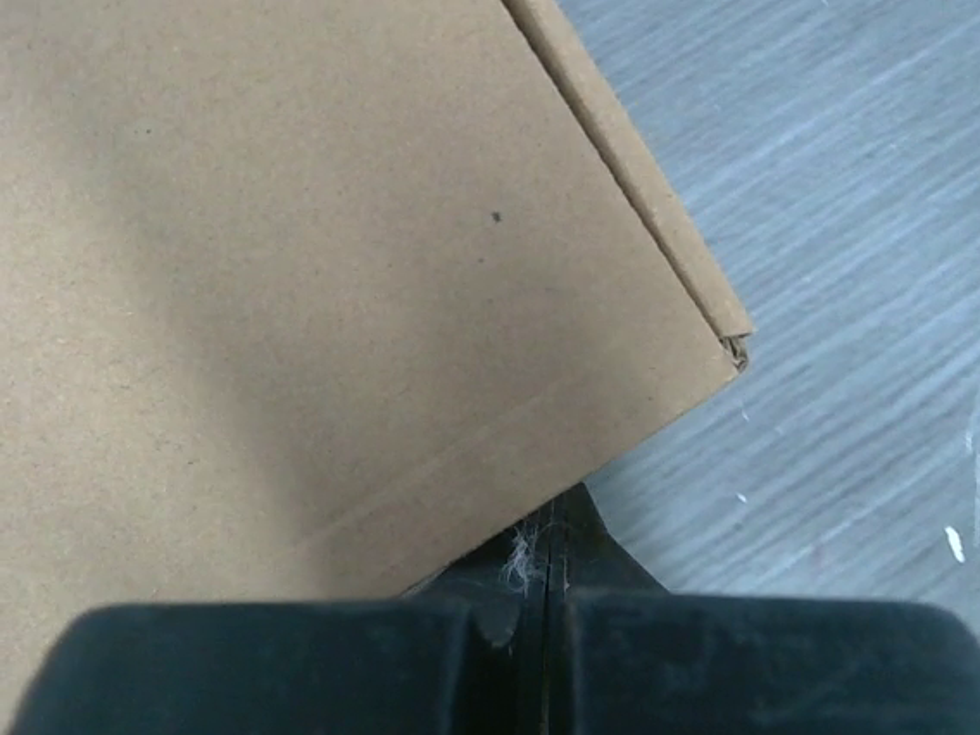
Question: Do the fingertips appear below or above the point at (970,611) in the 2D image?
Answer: above

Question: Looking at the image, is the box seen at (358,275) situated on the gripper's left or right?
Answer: left

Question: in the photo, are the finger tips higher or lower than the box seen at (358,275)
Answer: lower

